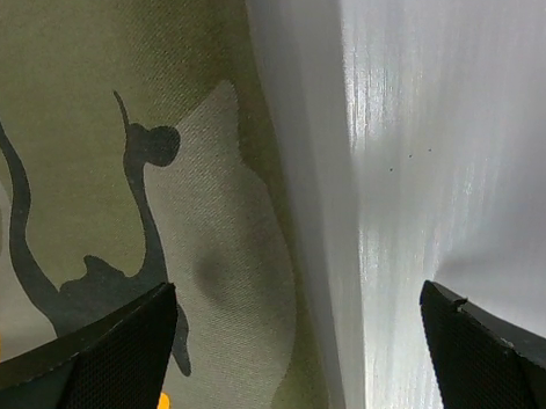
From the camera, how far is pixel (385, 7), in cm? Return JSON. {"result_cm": 13.1}
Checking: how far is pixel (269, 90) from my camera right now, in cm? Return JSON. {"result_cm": 15.7}
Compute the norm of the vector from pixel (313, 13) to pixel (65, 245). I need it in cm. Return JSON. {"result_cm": 14.6}
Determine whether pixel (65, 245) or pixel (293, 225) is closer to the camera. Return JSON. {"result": "pixel (293, 225)"}
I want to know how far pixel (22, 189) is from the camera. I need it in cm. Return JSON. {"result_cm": 20.9}
